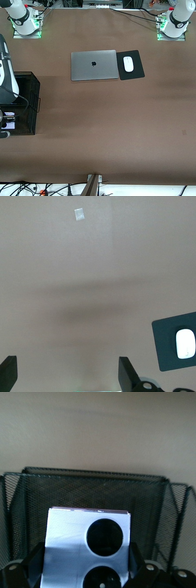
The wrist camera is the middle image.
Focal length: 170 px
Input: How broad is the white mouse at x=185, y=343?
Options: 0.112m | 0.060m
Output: 0.060m
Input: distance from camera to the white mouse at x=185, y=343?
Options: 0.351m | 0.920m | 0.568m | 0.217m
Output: 0.568m
